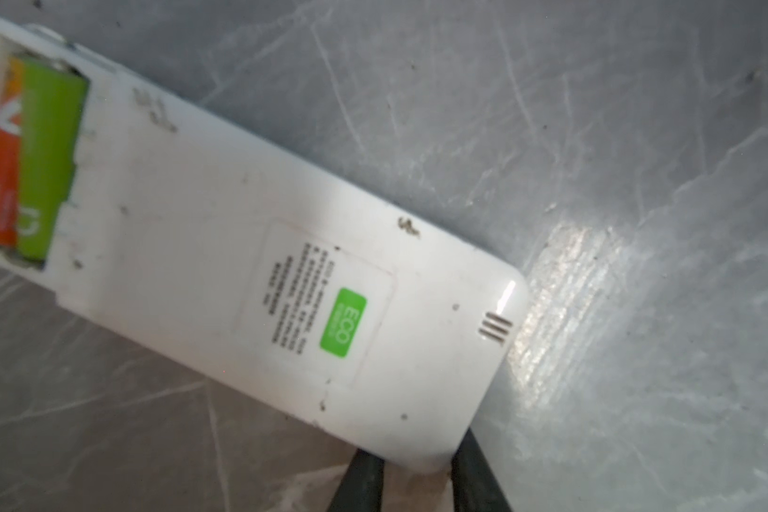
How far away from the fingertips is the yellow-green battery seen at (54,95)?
116 millimeters.
